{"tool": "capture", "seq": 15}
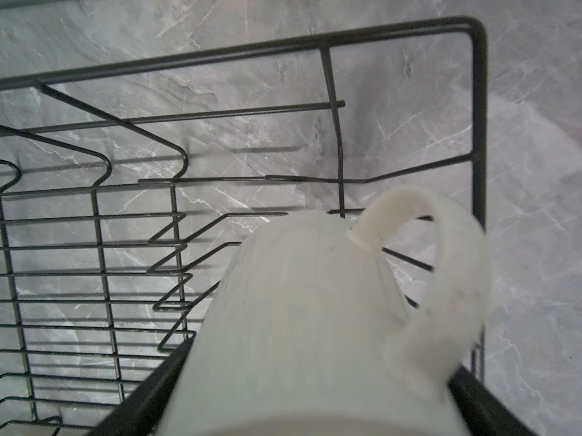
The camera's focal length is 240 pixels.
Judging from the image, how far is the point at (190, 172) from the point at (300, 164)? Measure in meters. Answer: 0.104
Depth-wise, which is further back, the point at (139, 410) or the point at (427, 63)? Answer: point at (427, 63)
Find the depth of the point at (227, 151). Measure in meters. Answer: 0.224
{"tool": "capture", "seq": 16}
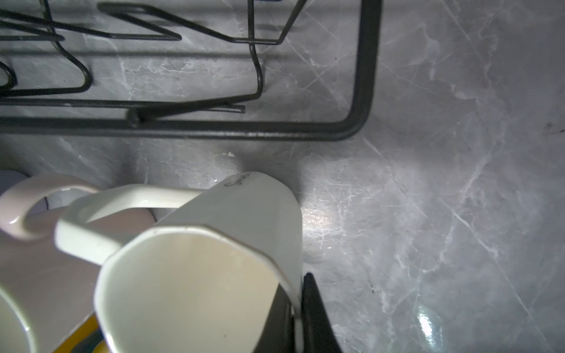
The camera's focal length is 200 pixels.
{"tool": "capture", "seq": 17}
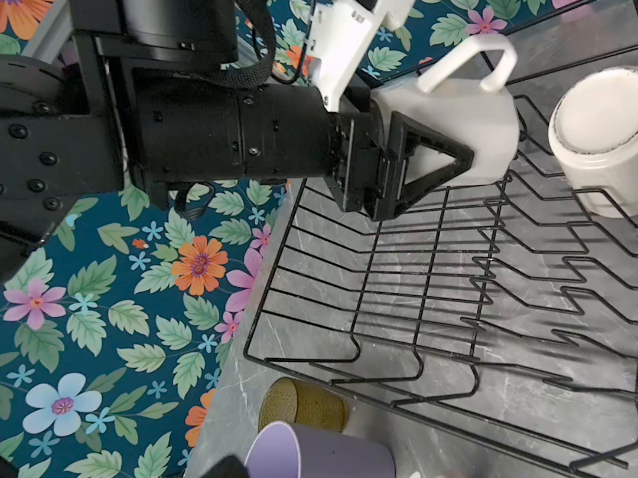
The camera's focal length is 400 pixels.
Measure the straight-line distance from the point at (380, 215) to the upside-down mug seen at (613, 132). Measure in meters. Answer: 0.169
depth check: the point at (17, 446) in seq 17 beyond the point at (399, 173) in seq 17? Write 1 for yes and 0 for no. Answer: 1
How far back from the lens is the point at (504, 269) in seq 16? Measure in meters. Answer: 0.181
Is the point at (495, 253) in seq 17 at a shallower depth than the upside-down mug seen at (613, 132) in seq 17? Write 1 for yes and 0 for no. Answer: 0
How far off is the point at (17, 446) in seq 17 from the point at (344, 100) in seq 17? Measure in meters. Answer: 0.727
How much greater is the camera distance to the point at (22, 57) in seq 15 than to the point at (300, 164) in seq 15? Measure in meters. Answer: 0.035
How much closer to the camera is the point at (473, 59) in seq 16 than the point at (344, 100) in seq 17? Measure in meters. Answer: 0.126
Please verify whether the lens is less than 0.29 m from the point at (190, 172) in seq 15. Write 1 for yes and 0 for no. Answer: 1
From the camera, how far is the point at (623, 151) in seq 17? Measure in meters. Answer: 0.223
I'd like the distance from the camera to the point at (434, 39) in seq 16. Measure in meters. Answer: 0.145
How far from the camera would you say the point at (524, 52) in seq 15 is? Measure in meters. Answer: 0.180
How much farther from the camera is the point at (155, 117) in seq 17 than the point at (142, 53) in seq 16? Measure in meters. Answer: 0.075
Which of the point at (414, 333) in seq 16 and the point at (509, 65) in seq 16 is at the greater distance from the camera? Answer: point at (414, 333) in seq 16
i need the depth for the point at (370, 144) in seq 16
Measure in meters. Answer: 0.166
